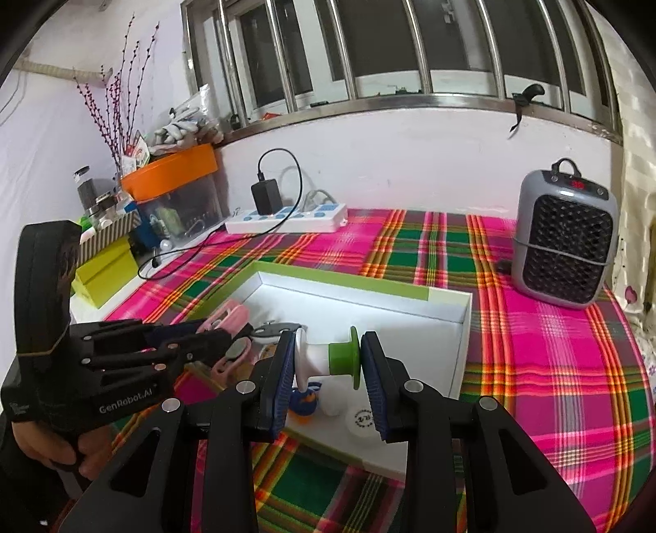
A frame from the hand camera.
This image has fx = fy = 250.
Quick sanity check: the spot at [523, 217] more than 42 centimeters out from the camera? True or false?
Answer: false
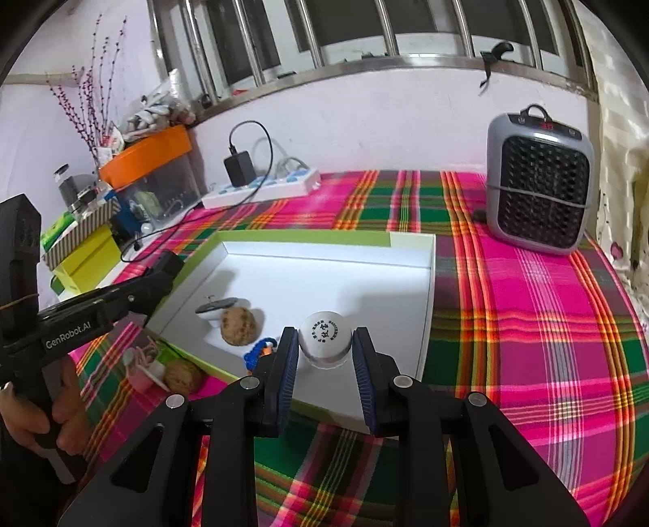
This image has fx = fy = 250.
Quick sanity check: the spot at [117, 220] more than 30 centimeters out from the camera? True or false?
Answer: true
